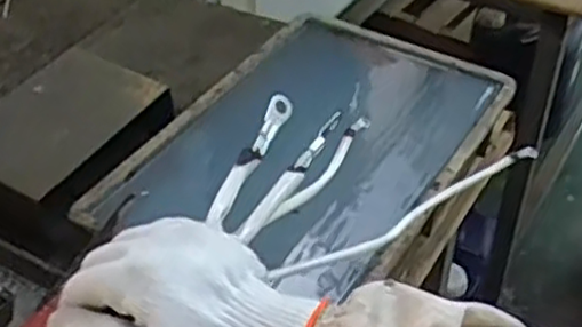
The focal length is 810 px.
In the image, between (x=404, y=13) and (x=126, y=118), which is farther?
(x=404, y=13)

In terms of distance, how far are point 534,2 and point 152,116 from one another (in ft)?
2.15

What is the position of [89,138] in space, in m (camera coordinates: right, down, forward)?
(-0.211, -0.026, 0.854)

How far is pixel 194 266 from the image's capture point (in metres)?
0.43

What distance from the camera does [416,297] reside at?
43.6cm

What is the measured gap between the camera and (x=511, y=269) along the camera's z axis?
1853 mm

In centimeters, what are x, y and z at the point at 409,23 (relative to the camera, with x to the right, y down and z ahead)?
(37.3, -43.9, 251.8)

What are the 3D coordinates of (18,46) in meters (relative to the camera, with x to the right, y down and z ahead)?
(-0.380, -0.164, 1.140)

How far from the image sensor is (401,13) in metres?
2.52

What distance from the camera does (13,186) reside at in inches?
31.55

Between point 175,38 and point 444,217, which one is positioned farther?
point 175,38

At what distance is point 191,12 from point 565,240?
1.14 meters

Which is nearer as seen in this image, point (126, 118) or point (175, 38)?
point (126, 118)

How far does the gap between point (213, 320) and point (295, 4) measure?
3.958ft

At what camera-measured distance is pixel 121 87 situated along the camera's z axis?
908 millimetres

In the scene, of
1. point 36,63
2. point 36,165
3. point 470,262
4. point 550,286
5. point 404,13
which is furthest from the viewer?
point 404,13

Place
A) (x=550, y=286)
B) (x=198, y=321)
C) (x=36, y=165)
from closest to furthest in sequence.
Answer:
(x=198, y=321), (x=36, y=165), (x=550, y=286)

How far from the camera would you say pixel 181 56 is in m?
1.08

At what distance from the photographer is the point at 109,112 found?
0.88m

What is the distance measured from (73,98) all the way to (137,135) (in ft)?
0.28

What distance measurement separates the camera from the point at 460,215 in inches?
34.37

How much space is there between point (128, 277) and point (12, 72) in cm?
74.7

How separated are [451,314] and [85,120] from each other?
569 mm
